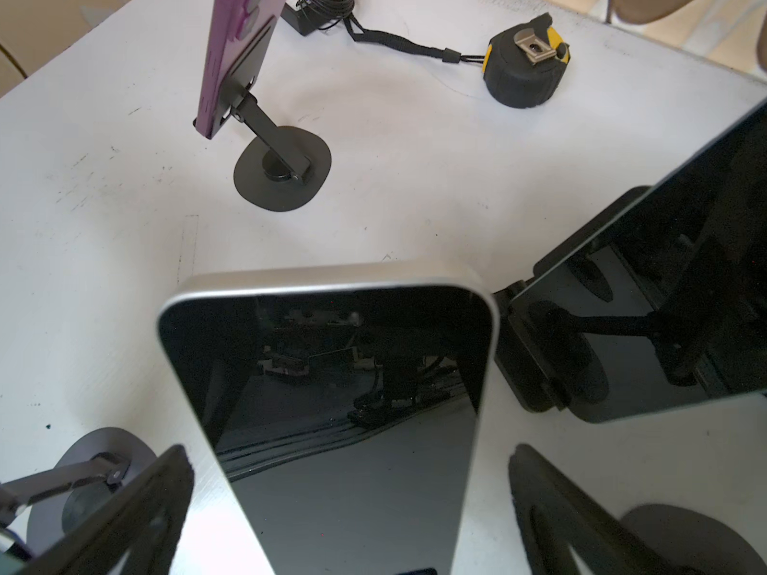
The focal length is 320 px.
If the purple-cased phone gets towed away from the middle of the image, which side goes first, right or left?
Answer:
left
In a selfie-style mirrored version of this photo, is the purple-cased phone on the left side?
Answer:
no
